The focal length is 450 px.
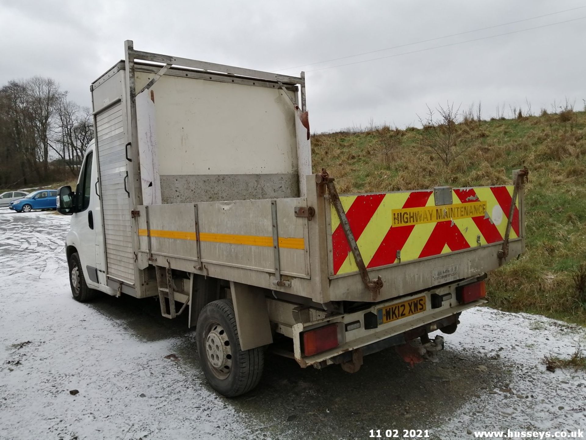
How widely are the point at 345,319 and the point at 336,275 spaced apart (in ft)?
1.65

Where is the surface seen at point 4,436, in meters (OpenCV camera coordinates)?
(-2.07, 1.56, 3.20)

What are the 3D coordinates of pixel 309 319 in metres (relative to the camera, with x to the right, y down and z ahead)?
(0.12, 0.71, 3.16)

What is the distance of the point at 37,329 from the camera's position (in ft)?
18.4

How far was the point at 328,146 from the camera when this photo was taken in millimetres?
19031

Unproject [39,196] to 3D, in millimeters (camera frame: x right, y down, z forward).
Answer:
(-17115, -1554, 30016)

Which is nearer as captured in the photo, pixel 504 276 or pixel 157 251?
pixel 157 251

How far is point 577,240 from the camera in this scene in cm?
696

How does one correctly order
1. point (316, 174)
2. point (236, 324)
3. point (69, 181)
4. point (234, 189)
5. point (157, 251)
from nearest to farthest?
point (316, 174) < point (236, 324) < point (157, 251) < point (234, 189) < point (69, 181)

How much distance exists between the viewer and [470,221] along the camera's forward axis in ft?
11.7

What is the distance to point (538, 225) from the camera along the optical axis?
7980 millimetres

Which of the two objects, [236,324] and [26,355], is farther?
[26,355]

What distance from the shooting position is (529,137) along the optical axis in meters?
13.4

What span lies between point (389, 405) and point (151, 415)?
6.00 feet

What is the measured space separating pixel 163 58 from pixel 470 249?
148 inches

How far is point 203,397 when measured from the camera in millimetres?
3662

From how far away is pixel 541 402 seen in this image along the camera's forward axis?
3400mm

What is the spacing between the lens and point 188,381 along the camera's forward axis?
4.00 m

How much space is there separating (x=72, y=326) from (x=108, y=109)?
2.80 metres

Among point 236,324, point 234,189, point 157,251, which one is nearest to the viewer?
point 236,324

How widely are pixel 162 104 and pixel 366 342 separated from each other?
11.2ft

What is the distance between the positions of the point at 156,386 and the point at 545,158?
36.5 ft
